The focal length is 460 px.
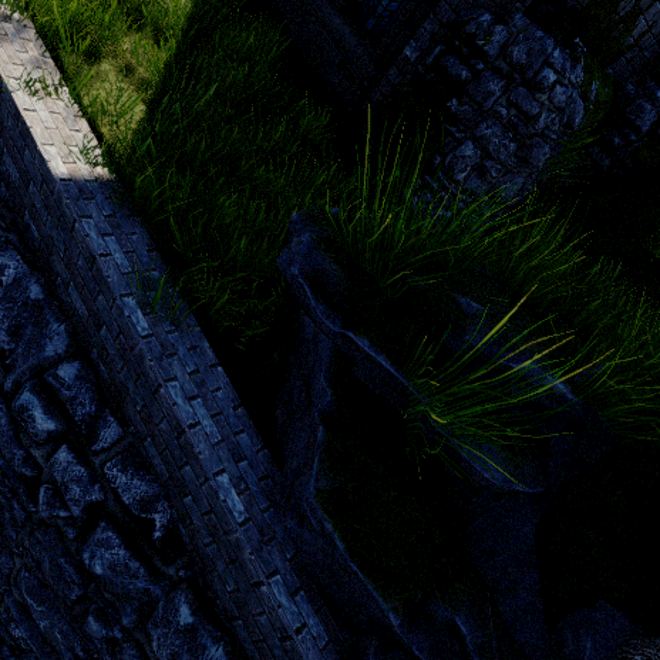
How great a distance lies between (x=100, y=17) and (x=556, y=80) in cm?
494

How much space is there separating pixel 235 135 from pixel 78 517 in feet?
12.4

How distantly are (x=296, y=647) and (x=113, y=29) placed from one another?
622cm

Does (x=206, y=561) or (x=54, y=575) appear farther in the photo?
(x=54, y=575)

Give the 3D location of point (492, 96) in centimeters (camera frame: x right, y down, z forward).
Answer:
(189, -272, 519)

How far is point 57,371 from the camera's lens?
391cm

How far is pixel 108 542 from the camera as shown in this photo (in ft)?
11.9

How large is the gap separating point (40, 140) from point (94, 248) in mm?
1102

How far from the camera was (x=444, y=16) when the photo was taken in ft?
18.4

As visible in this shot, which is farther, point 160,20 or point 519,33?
point 160,20

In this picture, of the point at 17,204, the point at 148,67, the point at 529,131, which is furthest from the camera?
the point at 529,131

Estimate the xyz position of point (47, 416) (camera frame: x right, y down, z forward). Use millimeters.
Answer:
(-2294, 697, 3796)

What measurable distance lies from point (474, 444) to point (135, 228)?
315cm

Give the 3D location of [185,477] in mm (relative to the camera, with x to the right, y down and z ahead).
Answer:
(-1048, 1071, 3372)

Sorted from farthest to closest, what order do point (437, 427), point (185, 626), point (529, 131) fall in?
point (529, 131), point (185, 626), point (437, 427)

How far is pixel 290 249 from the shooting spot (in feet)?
10.0

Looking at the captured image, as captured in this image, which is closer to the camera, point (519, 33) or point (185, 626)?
point (185, 626)

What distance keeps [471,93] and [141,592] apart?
6013 mm

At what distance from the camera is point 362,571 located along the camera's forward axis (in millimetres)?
2564

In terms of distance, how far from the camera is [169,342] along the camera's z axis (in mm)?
3494

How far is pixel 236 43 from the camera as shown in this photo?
231 inches

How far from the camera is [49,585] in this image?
13.4ft

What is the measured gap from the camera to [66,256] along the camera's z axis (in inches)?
153
